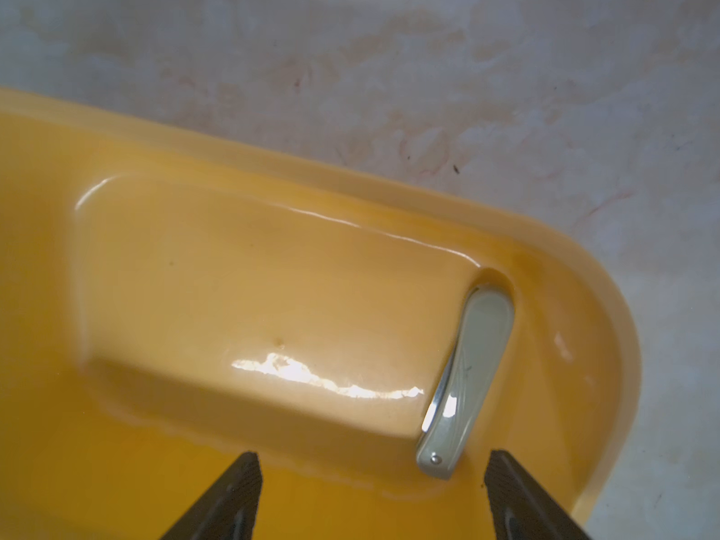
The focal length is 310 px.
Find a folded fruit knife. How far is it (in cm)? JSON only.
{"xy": [469, 373], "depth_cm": 13.8}
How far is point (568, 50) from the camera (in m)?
0.118
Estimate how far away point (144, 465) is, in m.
0.158
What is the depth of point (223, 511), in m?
0.071
